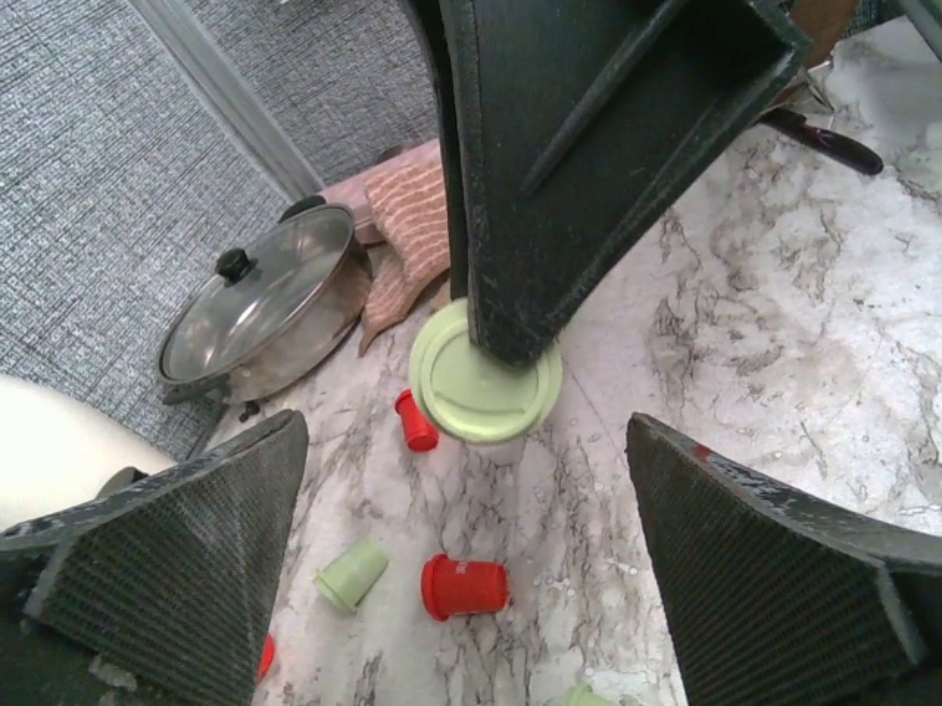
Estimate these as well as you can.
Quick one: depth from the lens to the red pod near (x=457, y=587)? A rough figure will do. 32 cm.
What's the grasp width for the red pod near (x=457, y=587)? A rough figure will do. I'd say 3 cm.
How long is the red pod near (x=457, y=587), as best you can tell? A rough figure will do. It measures roughly 5 cm.
